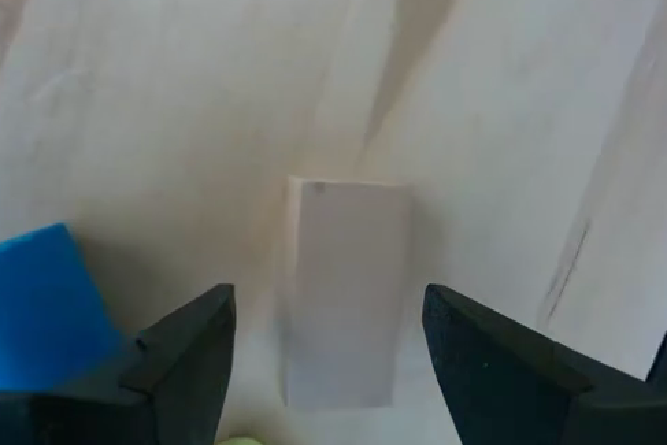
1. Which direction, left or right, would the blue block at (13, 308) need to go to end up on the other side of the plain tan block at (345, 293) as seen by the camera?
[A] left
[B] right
B
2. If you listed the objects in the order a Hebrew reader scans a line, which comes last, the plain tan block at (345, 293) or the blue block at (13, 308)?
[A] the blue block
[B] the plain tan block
A
